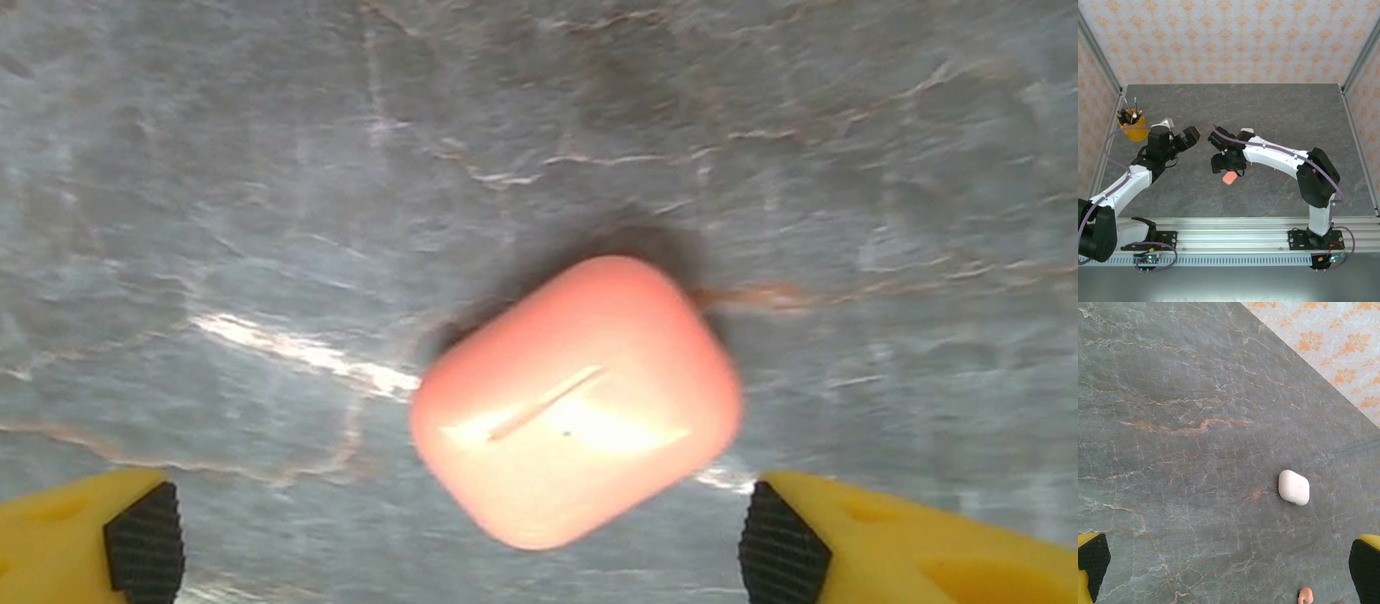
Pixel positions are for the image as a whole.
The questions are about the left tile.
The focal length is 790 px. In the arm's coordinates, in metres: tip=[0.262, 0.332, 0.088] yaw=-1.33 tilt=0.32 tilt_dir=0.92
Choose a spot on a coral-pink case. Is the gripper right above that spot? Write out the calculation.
Coral-pink case: pixel (578, 399)
Going straight down, the gripper lands at: (519, 345)
Error right in the image ≈ 0.011 m
Error up in the image ≈ -0.009 m
Image right, in the arm's axes = (cos(yaw), sin(yaw)) = (cos(-1.33), sin(-1.33)) = (0.238, -0.971)
Image up, in the arm's axes = (-sin(yaw), cos(yaw)) = (0.971, 0.238)
Move = error right × image right + error up × image up = 0.011 × (0.238, -0.971) + (-0.009) × (0.971, 0.238) = (-0.006, -0.013) m
Target = tip + move = (0.262, 0.332) + (-0.006, -0.013) = (0.256, 0.319) m
Length of the move = √((-0.006)² + (-0.013)²) = 0.014 m
Lined up (within 0.02 m)? 0.014 < 0.02, so yes
